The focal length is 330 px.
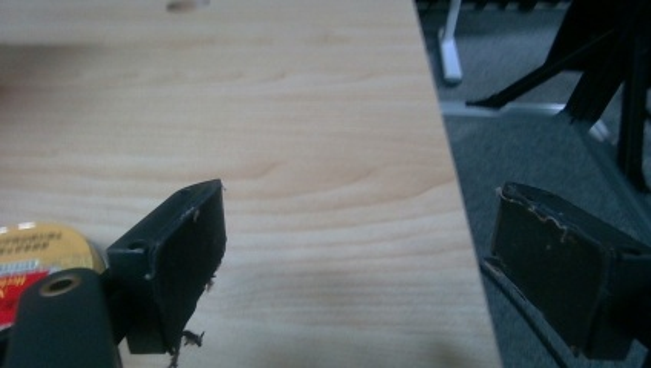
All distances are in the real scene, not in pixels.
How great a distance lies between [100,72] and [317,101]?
18.2 cm

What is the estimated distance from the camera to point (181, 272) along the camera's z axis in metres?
0.071

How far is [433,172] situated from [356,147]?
1.72 inches

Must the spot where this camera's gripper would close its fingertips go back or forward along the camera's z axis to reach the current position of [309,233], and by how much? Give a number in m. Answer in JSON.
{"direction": "forward", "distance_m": 0.036}

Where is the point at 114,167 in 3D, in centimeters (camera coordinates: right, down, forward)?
(-11.7, -0.9, 18.4)

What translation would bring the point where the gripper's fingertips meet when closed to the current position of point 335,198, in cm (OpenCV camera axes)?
(-0.4, 0.1, 5.0)

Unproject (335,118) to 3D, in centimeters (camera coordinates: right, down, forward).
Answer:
(0.7, -4.0, 20.7)

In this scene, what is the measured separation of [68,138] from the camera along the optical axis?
0.204 metres

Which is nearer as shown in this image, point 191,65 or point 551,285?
point 551,285

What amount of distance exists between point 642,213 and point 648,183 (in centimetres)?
15.5

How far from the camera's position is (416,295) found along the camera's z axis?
0.127 meters

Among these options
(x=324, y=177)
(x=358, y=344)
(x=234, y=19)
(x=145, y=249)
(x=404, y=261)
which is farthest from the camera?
(x=234, y=19)

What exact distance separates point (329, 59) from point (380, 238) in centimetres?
17.1

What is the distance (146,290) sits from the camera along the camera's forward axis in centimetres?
6.2

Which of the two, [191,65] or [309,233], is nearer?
[309,233]

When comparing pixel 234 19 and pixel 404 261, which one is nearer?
pixel 404 261

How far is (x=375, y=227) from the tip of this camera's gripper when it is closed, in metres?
0.042

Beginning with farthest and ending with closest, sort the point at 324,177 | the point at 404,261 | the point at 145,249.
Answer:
the point at 324,177, the point at 404,261, the point at 145,249

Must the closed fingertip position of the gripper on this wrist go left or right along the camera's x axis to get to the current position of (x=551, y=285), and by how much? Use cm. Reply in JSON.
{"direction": "right", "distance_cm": 4.1}

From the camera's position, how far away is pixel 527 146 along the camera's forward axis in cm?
103.4

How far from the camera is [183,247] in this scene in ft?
0.236

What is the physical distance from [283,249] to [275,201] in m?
0.028

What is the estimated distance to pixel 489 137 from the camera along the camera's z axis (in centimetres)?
106.6

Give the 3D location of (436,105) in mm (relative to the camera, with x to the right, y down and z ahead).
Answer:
(72, -50, 214)

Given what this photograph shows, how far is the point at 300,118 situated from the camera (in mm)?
209

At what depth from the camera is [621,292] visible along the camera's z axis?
0.198 feet

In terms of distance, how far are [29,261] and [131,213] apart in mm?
45
